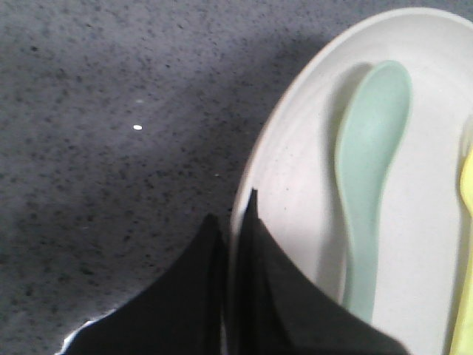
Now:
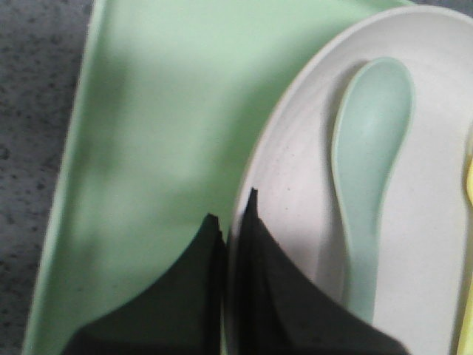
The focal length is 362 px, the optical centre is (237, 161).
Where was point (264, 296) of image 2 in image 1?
on the gripper
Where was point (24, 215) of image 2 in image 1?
hidden
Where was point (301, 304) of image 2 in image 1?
on the gripper
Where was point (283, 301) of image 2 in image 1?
on the gripper
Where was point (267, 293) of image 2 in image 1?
on the gripper
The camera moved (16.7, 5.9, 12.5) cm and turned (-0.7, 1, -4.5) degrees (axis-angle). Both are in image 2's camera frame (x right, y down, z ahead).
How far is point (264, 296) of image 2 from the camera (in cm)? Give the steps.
Same point in image 1: it moves with the camera, so can't triangulate
Estimated depth ≈ 7.5 cm
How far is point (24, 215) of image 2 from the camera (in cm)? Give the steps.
Same point in image 1: hidden, so can't triangulate
Estimated depth ≈ 11.9 cm
